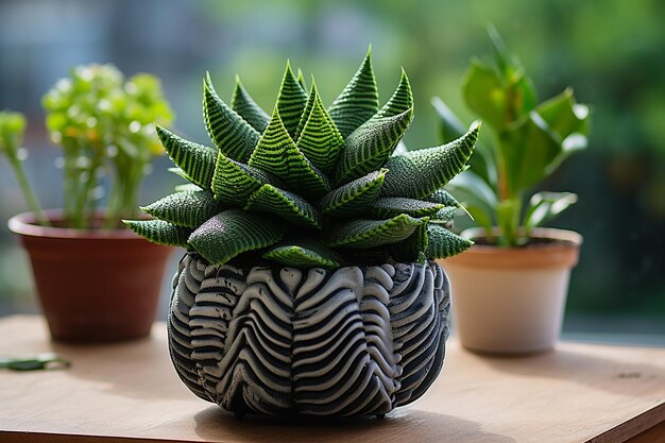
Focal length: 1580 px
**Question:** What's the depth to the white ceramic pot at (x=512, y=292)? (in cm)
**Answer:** 90.4

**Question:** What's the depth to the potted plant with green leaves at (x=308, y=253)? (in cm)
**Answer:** 66.9

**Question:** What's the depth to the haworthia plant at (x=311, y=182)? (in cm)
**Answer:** 69.5

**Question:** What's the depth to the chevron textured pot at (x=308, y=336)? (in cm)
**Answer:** 67.0

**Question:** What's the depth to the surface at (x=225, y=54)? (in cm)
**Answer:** 119.1

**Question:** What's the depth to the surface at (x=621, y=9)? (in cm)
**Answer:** 109.2

